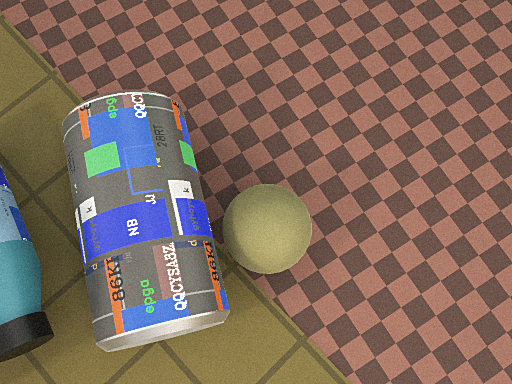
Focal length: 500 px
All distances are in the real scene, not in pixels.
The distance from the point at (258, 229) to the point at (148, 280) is 2.3 inches.
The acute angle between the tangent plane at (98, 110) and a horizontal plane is 11°.
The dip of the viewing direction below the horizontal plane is 74°.
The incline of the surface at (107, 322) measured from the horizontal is 39°.
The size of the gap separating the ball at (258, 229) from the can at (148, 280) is 0.2 inches.
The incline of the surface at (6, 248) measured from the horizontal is 44°.
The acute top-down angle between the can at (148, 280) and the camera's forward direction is 17°.
